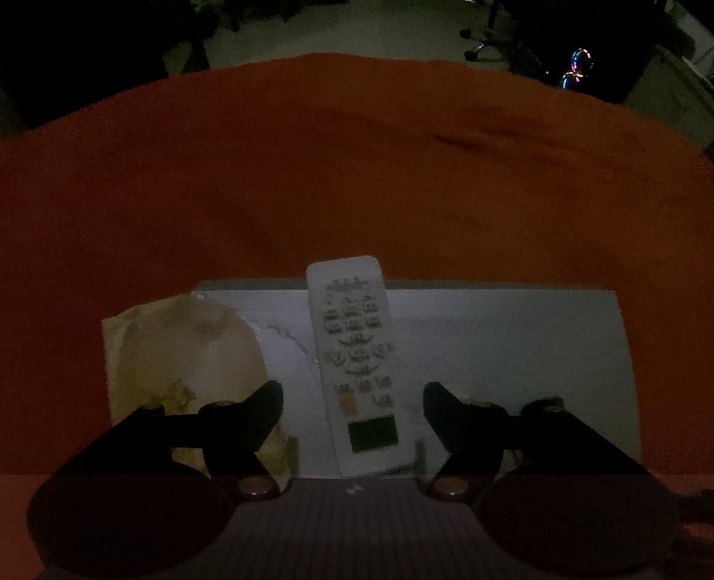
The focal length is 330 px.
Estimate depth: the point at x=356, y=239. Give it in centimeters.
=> Roughly 27.3 cm from the viewpoint.
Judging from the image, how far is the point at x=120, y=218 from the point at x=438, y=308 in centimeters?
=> Best guess: 32.0 cm.
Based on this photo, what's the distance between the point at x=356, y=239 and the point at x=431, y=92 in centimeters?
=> They're about 25.2 cm apart.
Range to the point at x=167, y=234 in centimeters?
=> The depth is 27.0 cm.
